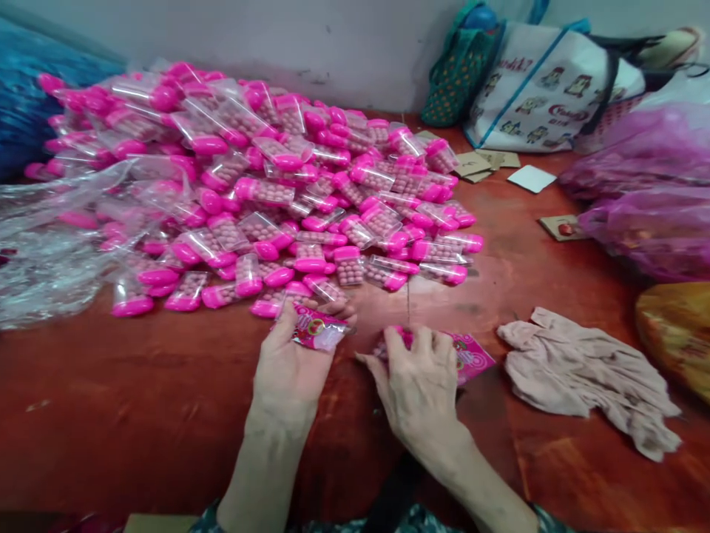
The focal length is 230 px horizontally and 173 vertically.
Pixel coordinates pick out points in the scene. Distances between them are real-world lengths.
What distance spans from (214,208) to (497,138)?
22.98 inches

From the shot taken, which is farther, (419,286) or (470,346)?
(419,286)

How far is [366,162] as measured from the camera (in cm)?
36.1

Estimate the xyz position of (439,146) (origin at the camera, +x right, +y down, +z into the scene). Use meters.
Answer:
(0.146, -0.272, 0.392)

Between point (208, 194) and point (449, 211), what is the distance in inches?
13.67

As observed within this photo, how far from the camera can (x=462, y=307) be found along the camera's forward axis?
32.4 centimetres

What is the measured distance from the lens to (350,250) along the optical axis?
327 millimetres

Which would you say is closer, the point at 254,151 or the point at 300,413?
the point at 300,413

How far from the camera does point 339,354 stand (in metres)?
0.291

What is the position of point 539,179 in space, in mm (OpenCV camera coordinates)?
(370, -230, 454)

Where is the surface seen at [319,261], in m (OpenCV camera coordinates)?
(-0.046, -0.008, 0.308)

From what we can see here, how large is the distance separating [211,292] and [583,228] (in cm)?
59.2

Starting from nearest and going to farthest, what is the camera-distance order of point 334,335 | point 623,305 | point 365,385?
point 334,335
point 365,385
point 623,305

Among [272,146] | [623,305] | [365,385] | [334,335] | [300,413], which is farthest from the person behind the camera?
[623,305]

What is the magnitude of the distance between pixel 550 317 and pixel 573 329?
29 millimetres

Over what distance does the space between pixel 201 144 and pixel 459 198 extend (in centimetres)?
42.0

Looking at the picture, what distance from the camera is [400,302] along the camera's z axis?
1.075 ft

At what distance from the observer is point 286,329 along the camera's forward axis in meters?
0.218

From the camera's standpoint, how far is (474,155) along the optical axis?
1.561 feet

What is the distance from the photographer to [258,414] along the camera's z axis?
18.5cm

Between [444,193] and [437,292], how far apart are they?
0.222 meters

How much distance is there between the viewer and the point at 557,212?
1.373 feet

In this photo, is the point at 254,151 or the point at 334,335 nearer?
the point at 334,335
